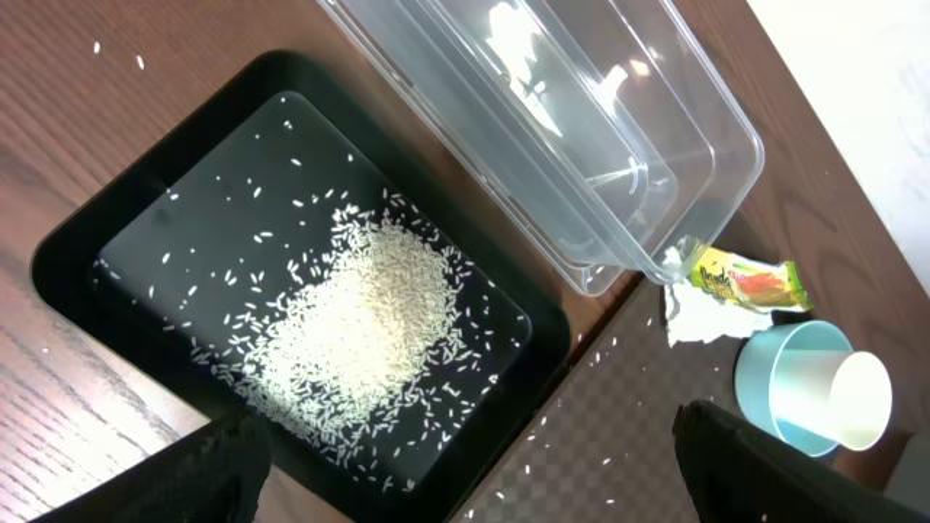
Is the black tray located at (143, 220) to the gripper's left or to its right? Left.
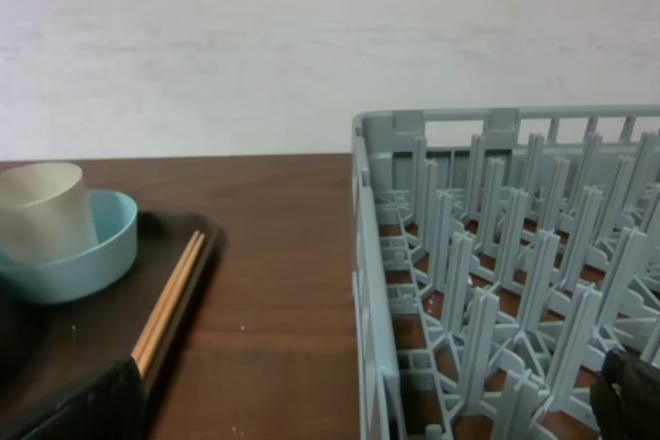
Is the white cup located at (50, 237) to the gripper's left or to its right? Left.
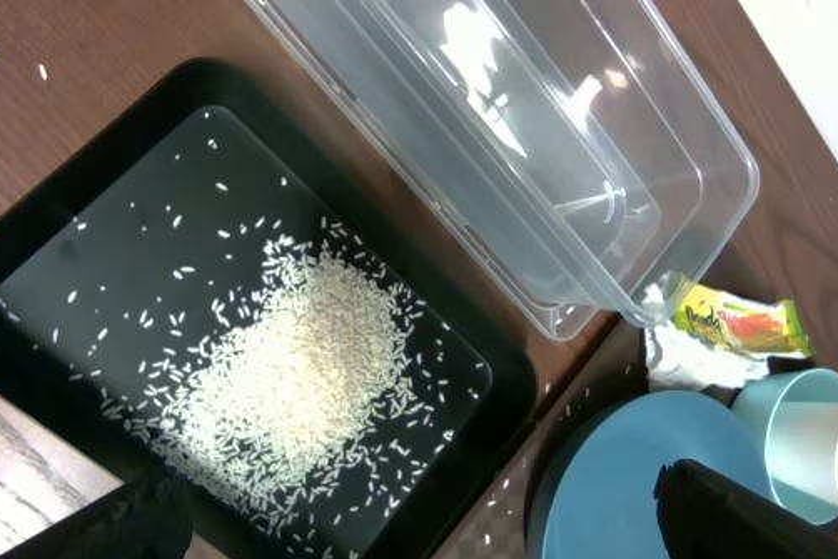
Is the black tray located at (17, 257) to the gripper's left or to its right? Left.
